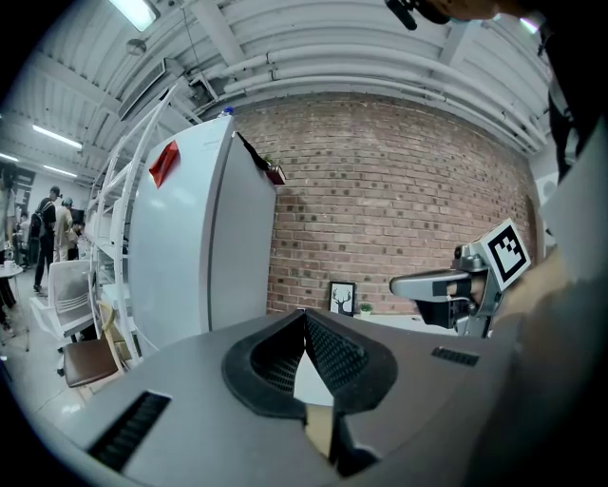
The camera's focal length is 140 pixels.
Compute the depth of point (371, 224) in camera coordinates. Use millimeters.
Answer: 831
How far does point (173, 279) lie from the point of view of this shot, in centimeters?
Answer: 32.8
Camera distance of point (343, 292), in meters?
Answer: 0.810
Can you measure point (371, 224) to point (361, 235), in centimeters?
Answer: 9.4
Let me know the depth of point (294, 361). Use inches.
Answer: 3.4
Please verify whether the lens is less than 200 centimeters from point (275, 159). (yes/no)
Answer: Yes
